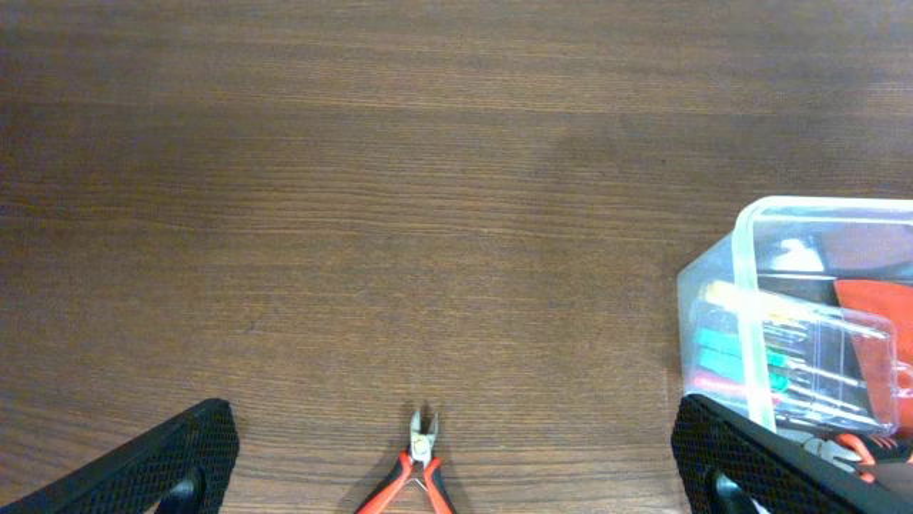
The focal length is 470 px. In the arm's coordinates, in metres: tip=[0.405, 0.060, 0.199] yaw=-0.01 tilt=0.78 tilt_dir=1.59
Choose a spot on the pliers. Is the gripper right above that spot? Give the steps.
Pliers: at (417, 454)
Going straight down, the gripper lands at: (463, 415)
Gap right in the image ≈ -0.028 m
Gap up in the image ≈ -0.022 m
Image right, in the arm's axes = (cos(yaw), sin(yaw)) = (cos(-0.01), sin(-0.01)) = (1.000, -0.010)
Image up, in the arm's axes = (-sin(yaw), cos(yaw)) = (0.010, 1.000)
Move = gap right × image right + gap up × image up = -0.028 × (1.000, -0.010) + (-0.022) × (0.010, 1.000) = (-0.028, -0.022) m
Goal = tip + move = (0.405, 0.060) + (-0.028, -0.022) = (0.377, 0.038) m
Distance to move = √((-0.028)² + (-0.022)²) = 0.036 m
Lined up (within 0.02 m)? 0.036 ≥ 0.02, so no
